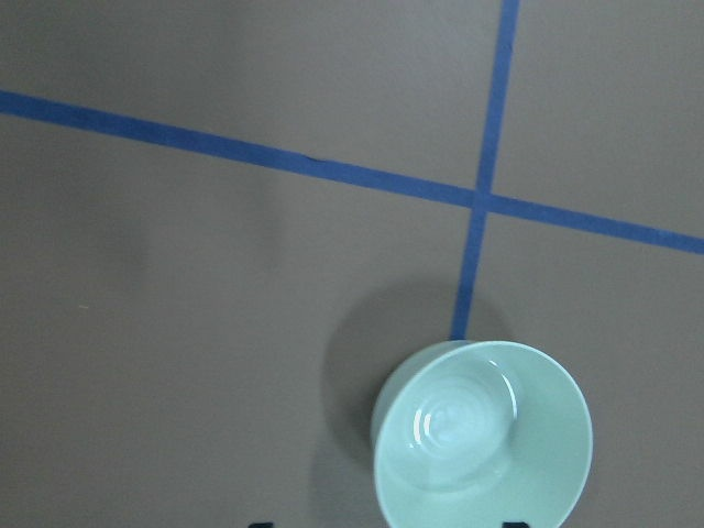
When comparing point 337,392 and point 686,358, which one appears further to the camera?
point 686,358

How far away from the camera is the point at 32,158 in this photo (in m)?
0.246

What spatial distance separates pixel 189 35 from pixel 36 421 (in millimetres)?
210

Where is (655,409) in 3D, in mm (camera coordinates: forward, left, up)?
(339, -202, -96)

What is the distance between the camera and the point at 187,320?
0.269m

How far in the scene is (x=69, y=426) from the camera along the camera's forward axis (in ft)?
0.862

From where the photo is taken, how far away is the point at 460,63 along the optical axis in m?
0.286

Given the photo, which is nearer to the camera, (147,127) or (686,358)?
(147,127)

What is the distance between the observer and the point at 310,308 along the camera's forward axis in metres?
0.283

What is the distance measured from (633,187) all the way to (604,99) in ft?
0.189

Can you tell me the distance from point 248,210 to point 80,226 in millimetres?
82

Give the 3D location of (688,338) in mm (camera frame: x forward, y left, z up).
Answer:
(339, -224, -48)

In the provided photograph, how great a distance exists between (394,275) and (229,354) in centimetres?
10.1

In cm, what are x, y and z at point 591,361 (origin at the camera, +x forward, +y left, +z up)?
(32.4, -15.2, -6.0)

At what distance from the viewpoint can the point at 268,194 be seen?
27.1 cm

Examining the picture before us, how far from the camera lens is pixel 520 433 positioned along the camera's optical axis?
1.003 feet

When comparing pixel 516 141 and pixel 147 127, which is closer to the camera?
pixel 147 127

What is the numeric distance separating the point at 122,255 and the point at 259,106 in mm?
104

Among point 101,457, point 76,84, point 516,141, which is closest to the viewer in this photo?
point 76,84

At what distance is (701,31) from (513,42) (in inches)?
5.16

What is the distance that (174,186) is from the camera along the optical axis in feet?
0.856

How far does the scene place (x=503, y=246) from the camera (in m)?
0.303

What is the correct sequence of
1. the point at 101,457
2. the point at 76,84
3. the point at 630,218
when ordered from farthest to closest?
the point at 630,218 > the point at 101,457 > the point at 76,84
